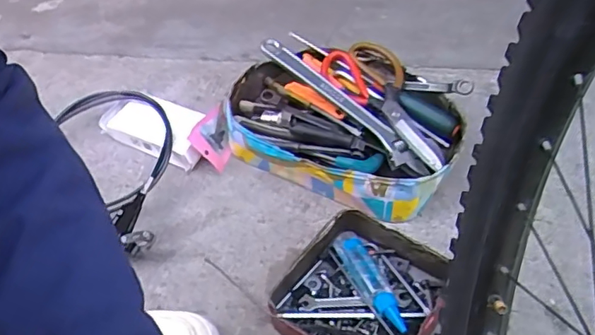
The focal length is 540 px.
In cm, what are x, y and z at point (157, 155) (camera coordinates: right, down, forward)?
(-19.4, -1.7, 75.3)

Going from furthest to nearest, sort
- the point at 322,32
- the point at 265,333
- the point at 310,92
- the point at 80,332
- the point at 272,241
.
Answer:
1. the point at 322,32
2. the point at 310,92
3. the point at 272,241
4. the point at 265,333
5. the point at 80,332

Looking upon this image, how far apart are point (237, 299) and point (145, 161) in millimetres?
261

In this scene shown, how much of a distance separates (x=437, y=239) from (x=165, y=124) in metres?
0.39

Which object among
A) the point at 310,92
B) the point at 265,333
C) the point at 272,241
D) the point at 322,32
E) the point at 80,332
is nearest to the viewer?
the point at 80,332

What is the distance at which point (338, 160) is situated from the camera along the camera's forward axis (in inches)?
27.78

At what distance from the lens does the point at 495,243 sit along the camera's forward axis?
1.399 ft

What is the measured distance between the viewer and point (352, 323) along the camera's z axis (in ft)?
1.88

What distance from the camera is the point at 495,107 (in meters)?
0.41

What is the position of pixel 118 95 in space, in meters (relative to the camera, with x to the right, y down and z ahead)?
(-0.263, -0.105, 0.796)

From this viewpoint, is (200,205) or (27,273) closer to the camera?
(27,273)

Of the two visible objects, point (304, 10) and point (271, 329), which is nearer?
point (271, 329)

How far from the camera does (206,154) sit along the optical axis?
2.374ft

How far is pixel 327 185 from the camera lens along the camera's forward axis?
0.68 meters

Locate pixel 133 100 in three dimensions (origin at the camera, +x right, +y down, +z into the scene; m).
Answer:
(-0.239, -0.098, 0.785)

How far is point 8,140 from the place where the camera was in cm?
29.7

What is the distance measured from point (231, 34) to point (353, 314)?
1.936ft

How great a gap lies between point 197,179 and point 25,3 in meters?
0.68

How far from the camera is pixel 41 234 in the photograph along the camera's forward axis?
0.949 feet

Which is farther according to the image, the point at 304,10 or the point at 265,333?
the point at 304,10

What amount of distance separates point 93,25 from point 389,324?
2.653ft

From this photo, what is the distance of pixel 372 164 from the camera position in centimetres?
70.3

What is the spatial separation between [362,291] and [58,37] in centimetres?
77.0
